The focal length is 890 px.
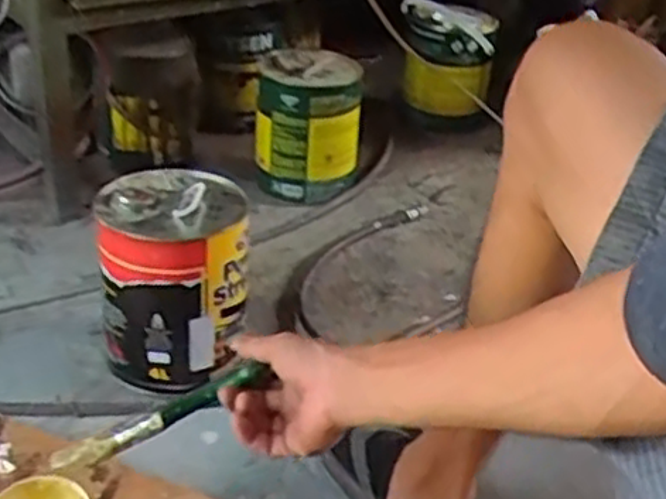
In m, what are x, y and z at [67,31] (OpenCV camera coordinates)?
(-0.375, -0.308, 1.260)

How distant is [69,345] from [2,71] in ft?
2.07

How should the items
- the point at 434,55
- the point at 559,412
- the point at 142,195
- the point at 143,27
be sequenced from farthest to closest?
1. the point at 434,55
2. the point at 143,27
3. the point at 142,195
4. the point at 559,412

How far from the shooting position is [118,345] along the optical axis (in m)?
0.99

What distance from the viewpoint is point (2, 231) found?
4.354 feet

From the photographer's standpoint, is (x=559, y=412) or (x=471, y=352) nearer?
(x=559, y=412)

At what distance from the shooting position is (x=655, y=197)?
490mm

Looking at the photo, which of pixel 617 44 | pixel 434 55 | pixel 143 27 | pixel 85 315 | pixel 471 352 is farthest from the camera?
pixel 434 55

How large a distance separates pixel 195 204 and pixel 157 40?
20.34 inches

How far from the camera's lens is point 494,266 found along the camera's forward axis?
0.65 meters

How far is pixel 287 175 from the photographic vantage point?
1425mm

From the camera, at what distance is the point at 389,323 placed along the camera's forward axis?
118.4 centimetres

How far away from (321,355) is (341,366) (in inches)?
1.17

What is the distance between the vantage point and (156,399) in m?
1.00

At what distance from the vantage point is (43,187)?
1.37m

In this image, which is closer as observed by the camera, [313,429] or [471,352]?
[471,352]

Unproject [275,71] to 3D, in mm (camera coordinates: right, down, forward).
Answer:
(-92, -283, 1408)

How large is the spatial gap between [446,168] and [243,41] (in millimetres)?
439

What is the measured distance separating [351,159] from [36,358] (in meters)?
0.64

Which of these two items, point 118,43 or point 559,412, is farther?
point 118,43

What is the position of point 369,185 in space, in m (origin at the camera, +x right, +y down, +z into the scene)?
(0.063, -0.109, 1.510)

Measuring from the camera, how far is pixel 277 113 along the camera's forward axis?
4.527ft

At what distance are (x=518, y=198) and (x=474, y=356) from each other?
0.17m
